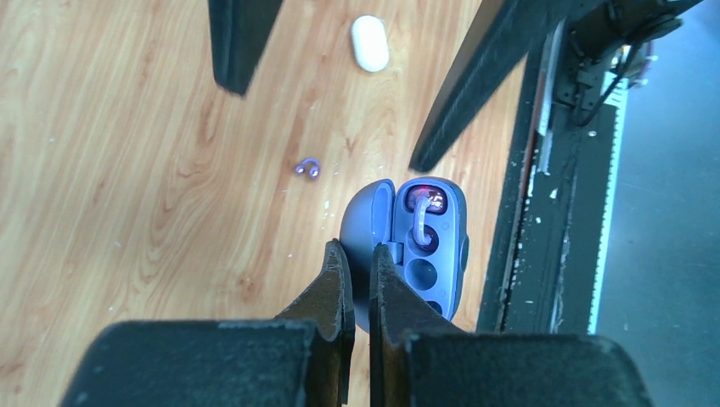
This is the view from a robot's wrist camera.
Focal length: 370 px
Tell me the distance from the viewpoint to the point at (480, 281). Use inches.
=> Maybe 17.8 inches.
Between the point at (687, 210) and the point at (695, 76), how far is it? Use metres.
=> Somewhere around 0.211 metres.
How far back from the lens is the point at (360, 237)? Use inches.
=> Close to 5.3 inches.
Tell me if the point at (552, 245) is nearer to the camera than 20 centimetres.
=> No.
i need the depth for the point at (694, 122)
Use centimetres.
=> Depth: 54.9 centimetres.
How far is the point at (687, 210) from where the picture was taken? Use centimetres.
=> The camera is 53.1 centimetres from the point at (687, 210).
